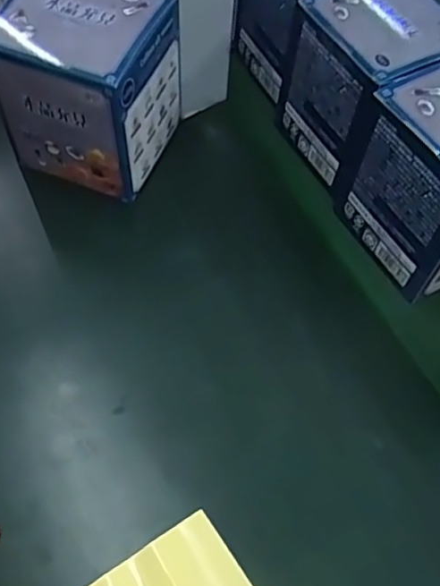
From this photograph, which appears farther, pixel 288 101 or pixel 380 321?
pixel 288 101

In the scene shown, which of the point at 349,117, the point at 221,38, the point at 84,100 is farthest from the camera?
the point at 221,38

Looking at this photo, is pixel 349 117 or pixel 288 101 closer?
pixel 349 117

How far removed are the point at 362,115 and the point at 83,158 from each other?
161 mm

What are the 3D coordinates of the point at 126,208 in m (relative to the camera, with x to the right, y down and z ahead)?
(-0.059, -0.053, 0.379)

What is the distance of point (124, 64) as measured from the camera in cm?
30.7

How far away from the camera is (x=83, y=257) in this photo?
1.260ft

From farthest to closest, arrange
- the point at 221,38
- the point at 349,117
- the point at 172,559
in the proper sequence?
1. the point at 221,38
2. the point at 349,117
3. the point at 172,559

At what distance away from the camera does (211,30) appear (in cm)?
37.7

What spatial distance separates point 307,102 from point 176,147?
0.288ft

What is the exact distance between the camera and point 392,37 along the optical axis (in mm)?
336

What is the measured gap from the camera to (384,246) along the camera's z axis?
1.157ft

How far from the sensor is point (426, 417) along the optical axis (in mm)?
322

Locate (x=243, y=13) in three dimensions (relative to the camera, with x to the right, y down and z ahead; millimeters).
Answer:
(17, -196, 429)

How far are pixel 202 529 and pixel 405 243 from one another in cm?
18.7

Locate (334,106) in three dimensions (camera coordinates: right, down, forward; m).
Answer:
(0.067, -0.110, 0.358)

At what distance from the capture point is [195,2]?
354 mm

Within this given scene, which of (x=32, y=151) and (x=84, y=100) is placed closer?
(x=84, y=100)

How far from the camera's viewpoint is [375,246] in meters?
0.36

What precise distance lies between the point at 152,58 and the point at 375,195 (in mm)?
144

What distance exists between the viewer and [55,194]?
386 mm

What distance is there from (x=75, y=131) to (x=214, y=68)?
11.5 centimetres
